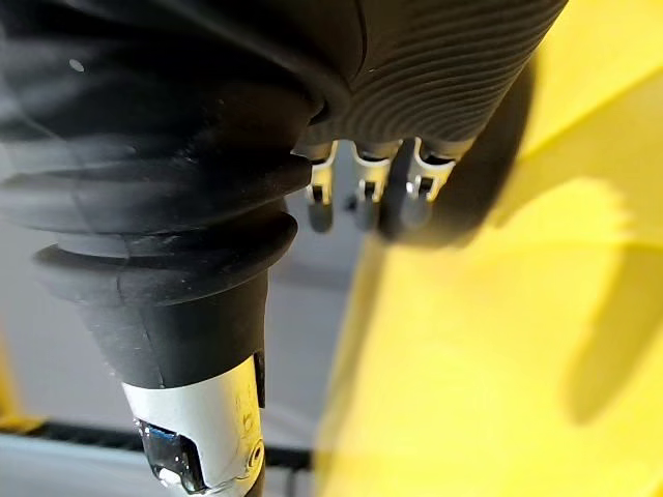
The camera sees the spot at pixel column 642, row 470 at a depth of 4.1 in.
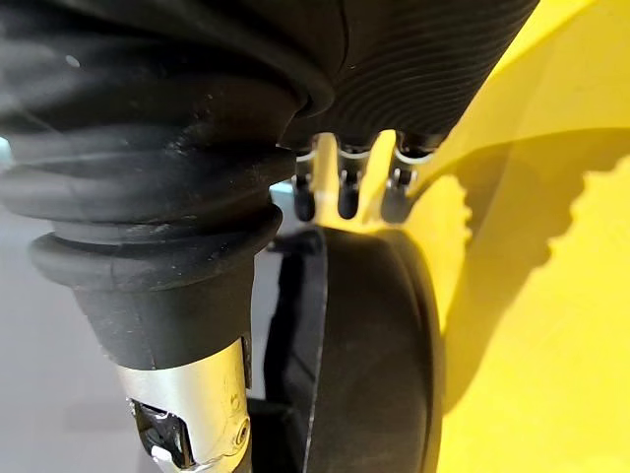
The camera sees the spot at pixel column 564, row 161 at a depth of 4.7 in.
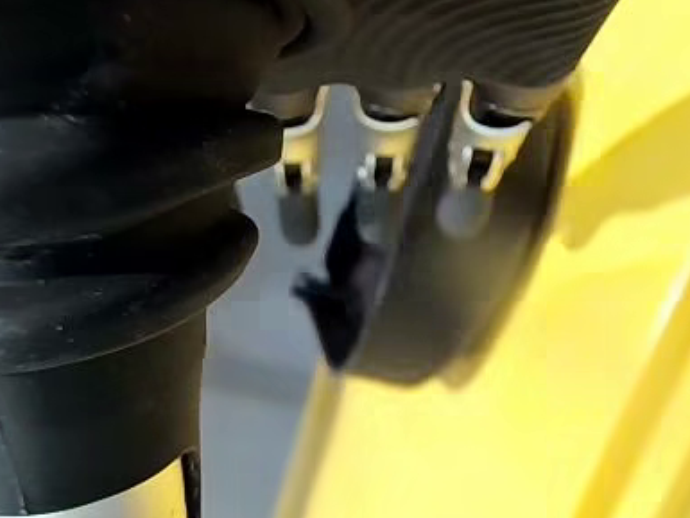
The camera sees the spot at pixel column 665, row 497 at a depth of 7.2 in.
